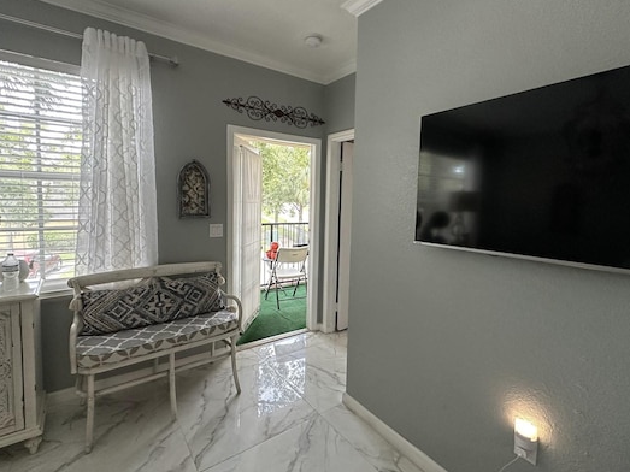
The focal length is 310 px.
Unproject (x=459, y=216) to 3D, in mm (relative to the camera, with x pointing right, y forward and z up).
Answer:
(646, 1384, 94)

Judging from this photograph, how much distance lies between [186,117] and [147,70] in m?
0.40

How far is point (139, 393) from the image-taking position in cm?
226

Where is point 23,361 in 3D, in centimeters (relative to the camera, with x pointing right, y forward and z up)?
(-156, 165, -67)

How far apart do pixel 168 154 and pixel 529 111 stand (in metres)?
2.30

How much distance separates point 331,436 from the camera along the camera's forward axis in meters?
1.92

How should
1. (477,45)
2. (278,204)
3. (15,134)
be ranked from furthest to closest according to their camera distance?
(278,204) > (15,134) > (477,45)

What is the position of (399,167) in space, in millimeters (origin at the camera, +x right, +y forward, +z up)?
(475, 1732, 392)

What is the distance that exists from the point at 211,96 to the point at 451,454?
9.37ft

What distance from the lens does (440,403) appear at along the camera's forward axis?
160 centimetres

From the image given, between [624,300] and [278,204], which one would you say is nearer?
[624,300]

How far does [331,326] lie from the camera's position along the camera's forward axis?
3.39 meters

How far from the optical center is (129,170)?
6.93 ft

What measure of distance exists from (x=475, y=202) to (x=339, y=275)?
7.06ft

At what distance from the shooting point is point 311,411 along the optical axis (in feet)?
7.03

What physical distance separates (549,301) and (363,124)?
4.43 feet

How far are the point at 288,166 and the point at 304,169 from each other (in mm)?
397

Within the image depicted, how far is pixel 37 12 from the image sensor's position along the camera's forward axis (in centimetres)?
185

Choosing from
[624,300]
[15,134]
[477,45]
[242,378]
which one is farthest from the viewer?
[242,378]

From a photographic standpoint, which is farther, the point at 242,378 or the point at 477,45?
the point at 242,378

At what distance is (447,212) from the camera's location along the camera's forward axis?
1433 mm

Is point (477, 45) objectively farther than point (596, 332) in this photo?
Yes

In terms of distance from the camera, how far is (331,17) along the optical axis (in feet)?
6.85
